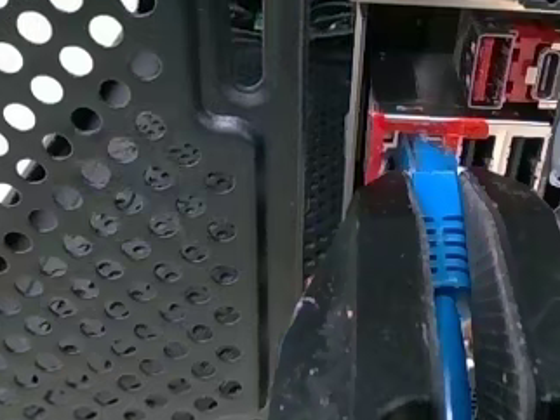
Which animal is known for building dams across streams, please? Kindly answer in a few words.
The beaver
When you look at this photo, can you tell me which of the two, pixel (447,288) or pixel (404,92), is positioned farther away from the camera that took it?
pixel (404,92)
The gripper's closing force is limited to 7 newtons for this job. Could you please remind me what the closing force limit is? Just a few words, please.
7 newtons
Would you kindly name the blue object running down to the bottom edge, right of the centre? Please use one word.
Cable
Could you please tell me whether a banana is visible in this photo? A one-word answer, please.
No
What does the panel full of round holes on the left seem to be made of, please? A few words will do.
Black painted metal
